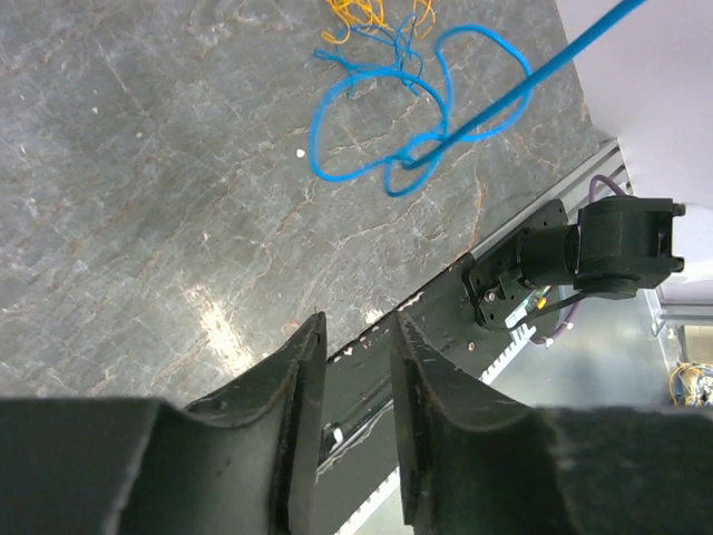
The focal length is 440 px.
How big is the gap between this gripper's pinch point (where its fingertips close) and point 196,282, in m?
0.173

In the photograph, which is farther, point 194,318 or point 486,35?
point 486,35

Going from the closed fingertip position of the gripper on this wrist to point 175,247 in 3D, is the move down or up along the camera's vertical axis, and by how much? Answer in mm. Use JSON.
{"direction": "up", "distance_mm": 33}

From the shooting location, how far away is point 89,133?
9.99 inches

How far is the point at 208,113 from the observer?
29.6 centimetres

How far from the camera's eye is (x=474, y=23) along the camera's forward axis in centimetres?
46.9

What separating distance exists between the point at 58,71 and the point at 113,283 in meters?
0.124

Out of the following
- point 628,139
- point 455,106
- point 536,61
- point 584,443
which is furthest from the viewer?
point 628,139

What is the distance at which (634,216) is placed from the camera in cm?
36.6

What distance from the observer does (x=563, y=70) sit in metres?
0.573

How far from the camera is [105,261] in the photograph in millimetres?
255

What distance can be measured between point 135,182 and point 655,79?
63.8cm

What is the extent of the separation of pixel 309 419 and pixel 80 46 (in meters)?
0.274

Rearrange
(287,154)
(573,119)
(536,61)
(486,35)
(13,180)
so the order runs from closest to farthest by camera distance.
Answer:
(13,180), (287,154), (486,35), (536,61), (573,119)

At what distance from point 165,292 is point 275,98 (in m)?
0.162

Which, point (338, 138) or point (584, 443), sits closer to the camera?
point (584, 443)

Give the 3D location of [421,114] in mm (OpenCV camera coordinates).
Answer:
(55, -146, 414)

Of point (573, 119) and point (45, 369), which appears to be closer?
point (45, 369)

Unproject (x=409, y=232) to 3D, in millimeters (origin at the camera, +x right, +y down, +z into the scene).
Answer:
(42, -33, 396)

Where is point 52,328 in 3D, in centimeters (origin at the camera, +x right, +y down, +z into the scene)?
(-17.1, 3.3, 23.9)

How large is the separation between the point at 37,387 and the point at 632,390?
699mm

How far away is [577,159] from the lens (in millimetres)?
580

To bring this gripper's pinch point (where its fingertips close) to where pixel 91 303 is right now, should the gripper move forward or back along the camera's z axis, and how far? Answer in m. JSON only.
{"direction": "forward", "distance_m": 0.101}

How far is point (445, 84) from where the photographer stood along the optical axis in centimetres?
43.5

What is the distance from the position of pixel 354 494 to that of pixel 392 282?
0.569ft

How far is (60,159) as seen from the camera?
24.5 centimetres

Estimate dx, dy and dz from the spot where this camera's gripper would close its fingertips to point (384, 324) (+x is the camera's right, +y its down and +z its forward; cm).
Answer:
(2.1, 2.9, 22.4)
